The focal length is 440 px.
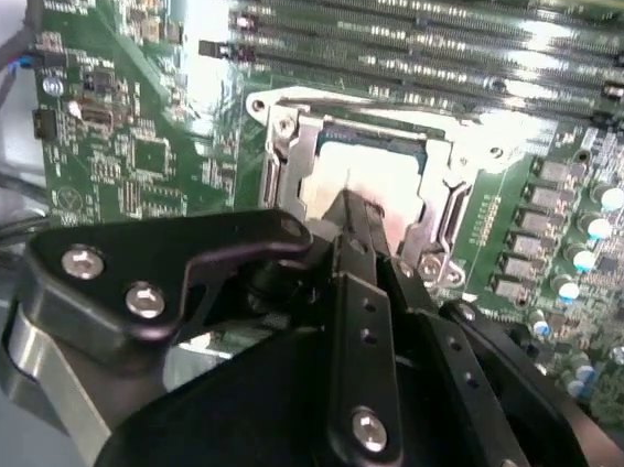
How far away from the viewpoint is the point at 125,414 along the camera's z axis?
64 millimetres

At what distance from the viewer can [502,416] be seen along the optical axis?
3.04 inches

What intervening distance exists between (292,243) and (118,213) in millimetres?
133

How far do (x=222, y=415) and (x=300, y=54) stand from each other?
0.457 ft

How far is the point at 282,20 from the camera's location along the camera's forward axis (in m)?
0.161

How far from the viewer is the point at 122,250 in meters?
0.078

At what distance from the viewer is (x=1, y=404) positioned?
0.575ft

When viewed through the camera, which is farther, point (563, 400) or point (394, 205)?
point (394, 205)

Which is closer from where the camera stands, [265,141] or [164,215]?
[265,141]

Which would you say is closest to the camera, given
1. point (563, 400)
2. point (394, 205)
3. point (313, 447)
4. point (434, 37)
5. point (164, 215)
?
point (313, 447)

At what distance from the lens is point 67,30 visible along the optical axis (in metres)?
0.178

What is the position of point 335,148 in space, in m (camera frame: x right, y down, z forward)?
(0.009, -0.033, 0.170)

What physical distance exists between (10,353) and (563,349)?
212 mm

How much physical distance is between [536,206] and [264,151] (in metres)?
0.113

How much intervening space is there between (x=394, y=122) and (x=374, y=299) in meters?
0.094

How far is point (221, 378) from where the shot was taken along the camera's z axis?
6.9 centimetres

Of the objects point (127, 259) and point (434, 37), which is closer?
point (127, 259)

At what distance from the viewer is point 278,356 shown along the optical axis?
0.258 feet

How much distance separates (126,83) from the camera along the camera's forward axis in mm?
182

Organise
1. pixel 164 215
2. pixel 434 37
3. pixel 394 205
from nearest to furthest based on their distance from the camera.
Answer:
pixel 434 37
pixel 394 205
pixel 164 215

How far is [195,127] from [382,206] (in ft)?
0.278

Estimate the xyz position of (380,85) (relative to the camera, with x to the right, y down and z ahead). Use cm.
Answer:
(2.6, -5.6, 16.5)

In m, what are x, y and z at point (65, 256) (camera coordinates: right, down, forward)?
(-0.040, 0.004, 0.071)
